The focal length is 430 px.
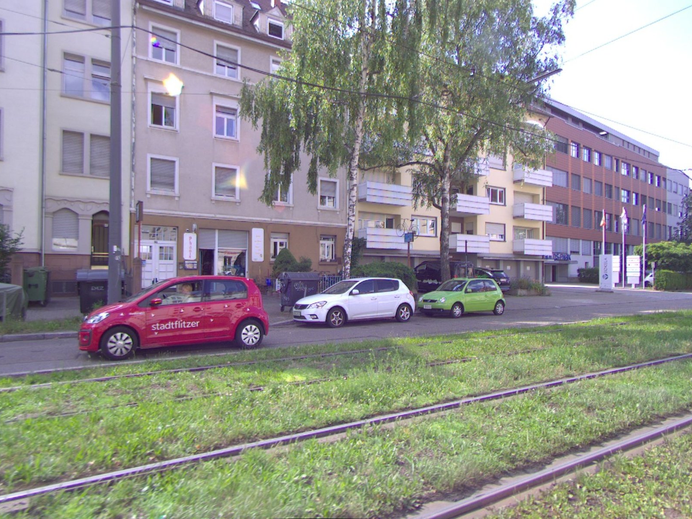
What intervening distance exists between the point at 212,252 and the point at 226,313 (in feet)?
50.0

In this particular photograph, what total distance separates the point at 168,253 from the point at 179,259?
7.62 feet

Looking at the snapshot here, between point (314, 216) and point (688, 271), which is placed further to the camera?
point (688, 271)

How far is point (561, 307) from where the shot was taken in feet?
61.6

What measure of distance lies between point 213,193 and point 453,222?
19.7 m

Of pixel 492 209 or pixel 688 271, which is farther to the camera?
pixel 688 271

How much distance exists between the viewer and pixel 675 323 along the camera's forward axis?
35.9 ft

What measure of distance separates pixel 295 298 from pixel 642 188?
274 ft

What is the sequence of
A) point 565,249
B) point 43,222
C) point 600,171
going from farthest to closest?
1. point 600,171
2. point 565,249
3. point 43,222

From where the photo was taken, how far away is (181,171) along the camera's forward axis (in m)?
21.6

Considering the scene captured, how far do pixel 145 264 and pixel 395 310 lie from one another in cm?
1353

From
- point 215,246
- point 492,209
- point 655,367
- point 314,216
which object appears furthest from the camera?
point 492,209

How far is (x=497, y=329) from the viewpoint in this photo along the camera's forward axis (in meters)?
10.5

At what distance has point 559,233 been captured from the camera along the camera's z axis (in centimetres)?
5751

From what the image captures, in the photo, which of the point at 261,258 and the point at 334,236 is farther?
the point at 334,236

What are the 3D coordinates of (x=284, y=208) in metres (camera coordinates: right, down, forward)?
(-3.62, -2.86, 24.83)

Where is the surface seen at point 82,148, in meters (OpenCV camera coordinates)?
(-12.18, -4.95, 19.09)

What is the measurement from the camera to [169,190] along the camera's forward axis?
21201 mm

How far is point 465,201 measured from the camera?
104 feet

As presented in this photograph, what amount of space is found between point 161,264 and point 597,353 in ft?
63.9

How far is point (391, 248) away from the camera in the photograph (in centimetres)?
2919

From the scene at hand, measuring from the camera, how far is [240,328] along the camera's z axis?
8.43 m

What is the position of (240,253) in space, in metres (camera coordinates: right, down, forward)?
(-6.23, -0.32, 24.70)
